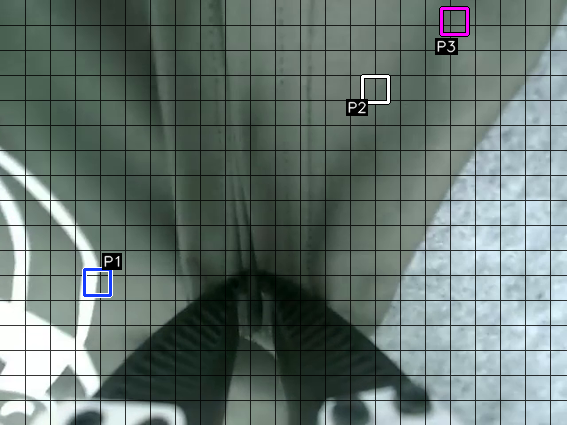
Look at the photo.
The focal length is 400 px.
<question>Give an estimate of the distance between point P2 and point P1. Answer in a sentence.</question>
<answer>The distance separating point P2 and point P1 is roughly 99mm.</answer>
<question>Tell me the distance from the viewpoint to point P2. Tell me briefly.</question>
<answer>The z-distance from the camera to point P2 is 102mm.</answer>
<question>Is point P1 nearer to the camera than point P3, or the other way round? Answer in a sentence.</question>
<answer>In the depth comparison of point P3 and point P1, the closer one is point P3.</answer>
